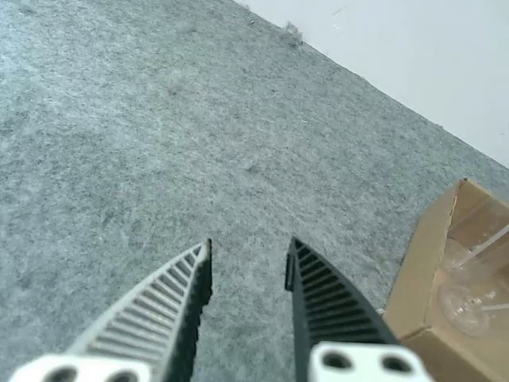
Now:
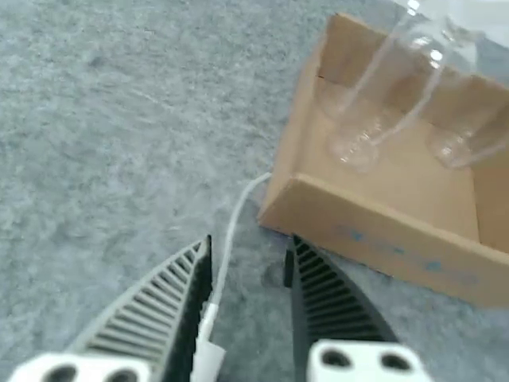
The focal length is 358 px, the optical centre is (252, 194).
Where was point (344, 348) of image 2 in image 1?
on the gripper
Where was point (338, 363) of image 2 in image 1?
on the gripper
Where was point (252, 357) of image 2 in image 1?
out of view
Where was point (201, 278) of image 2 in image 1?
on the gripper
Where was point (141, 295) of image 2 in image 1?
on the gripper
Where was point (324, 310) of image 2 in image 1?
on the gripper
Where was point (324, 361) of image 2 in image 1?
on the gripper
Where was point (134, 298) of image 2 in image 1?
on the gripper
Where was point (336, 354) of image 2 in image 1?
on the gripper
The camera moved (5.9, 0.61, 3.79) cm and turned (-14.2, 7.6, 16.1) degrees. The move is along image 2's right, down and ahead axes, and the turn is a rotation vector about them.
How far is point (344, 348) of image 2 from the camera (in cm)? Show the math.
In image 1: it moves with the camera, so can't triangulate
Depth ≈ 7.8 cm
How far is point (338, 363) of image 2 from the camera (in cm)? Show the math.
In image 1: it moves with the camera, so can't triangulate
Depth ≈ 7.9 cm
